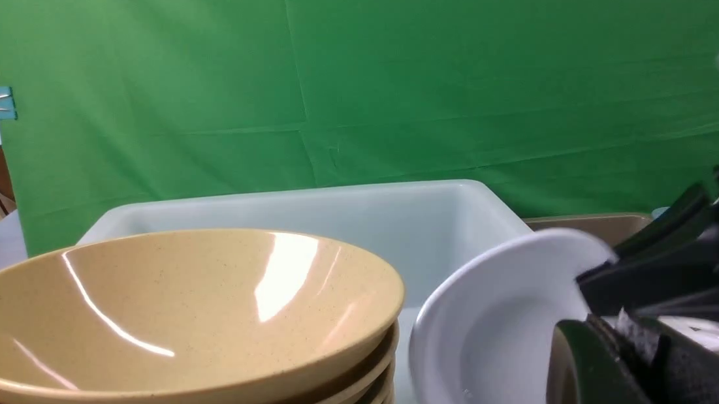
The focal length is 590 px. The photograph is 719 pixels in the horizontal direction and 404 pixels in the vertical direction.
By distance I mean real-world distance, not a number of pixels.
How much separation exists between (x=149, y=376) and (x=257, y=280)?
3.79 inches

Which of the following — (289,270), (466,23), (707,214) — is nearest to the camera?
(707,214)

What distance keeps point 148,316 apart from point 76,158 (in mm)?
444

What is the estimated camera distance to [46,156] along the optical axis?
0.774 m

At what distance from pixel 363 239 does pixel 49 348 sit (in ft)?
1.406

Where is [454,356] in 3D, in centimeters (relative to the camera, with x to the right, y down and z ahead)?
(5.3, 8.7, 32.8)

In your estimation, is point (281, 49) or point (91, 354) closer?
point (91, 354)

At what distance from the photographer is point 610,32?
2.413 ft

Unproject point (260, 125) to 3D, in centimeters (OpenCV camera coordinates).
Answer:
(-12.6, -9.7, 75.8)

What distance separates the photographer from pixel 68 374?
351 millimetres

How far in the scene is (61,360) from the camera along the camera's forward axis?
354 mm

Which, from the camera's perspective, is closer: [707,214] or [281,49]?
[707,214]

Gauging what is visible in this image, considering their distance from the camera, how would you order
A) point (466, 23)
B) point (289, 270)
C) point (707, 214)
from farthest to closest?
point (466, 23), point (289, 270), point (707, 214)

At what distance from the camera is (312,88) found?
2.442 feet

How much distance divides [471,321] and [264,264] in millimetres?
173

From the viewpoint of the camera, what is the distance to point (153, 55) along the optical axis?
73.1cm

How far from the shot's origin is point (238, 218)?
2.380ft

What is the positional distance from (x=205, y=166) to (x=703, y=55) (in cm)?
65.5

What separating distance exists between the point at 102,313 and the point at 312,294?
5.40 inches

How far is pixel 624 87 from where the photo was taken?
29.85 inches

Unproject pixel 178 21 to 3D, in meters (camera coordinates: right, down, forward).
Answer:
(-0.215, -0.215, 0.719)

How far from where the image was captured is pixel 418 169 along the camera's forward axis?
78.3 centimetres

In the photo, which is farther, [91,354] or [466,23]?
[466,23]
